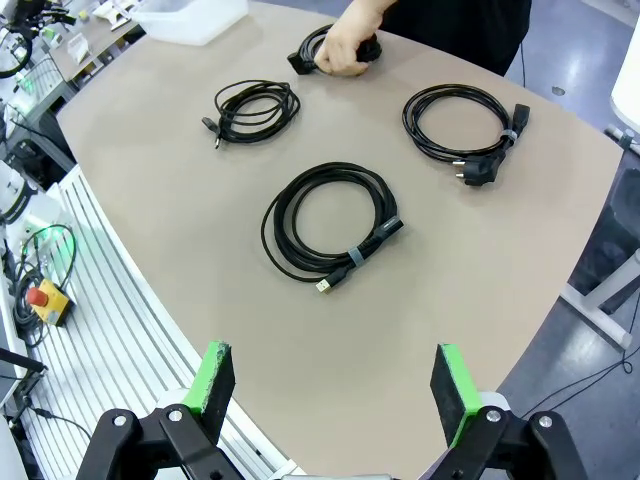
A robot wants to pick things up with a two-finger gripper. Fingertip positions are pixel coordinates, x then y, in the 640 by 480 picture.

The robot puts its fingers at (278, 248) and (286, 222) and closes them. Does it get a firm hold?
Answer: No

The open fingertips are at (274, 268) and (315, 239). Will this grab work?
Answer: No

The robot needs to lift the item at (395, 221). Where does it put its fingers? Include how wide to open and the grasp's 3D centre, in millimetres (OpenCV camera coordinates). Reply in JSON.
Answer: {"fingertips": [[358, 232], [382, 259]], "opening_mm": 44, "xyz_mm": [56, -3, 408]}

